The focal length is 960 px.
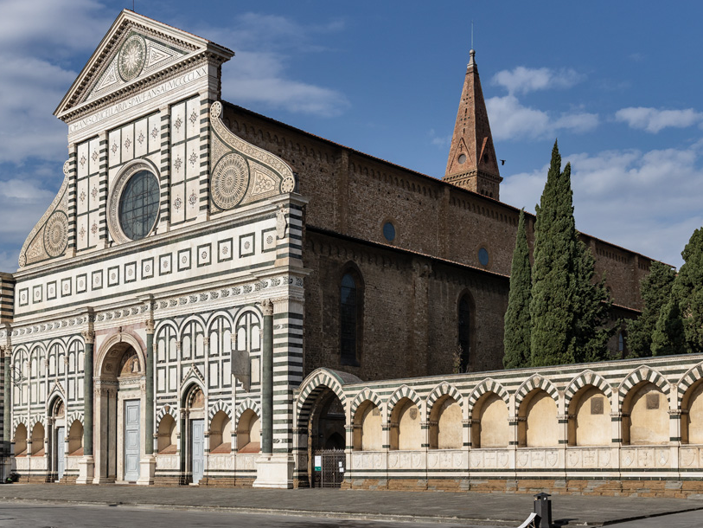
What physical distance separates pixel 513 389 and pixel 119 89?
20090mm

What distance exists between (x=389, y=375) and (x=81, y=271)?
13.1 meters

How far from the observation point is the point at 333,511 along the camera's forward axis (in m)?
20.5

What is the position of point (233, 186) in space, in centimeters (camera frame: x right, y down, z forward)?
(-399, -261, 3214)

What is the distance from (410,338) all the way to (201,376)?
8.01 metres

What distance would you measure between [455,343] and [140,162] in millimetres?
14033

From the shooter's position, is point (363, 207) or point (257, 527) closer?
point (257, 527)

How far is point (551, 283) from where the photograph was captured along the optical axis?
1257 inches

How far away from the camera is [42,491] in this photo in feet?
105

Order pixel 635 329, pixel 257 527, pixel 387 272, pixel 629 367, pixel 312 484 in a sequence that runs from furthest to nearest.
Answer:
pixel 635 329
pixel 387 272
pixel 312 484
pixel 629 367
pixel 257 527

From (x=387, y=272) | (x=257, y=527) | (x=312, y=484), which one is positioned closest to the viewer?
(x=257, y=527)

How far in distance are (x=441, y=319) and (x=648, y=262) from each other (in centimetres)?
2545

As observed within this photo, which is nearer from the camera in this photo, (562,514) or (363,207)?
(562,514)

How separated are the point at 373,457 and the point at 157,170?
1381 cm

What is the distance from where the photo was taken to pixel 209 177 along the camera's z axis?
3297cm

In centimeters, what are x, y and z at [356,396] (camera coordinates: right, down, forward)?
(16, 398, 2891)

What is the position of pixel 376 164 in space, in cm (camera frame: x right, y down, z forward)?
(100, -399, 3823)

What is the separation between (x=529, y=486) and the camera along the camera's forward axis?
25.4 metres

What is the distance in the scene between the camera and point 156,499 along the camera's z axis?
84.6 feet

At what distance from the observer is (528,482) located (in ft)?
83.4

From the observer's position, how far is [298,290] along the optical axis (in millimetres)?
30025

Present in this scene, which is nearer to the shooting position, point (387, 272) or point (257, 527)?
point (257, 527)

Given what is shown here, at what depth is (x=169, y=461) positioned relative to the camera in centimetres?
3320
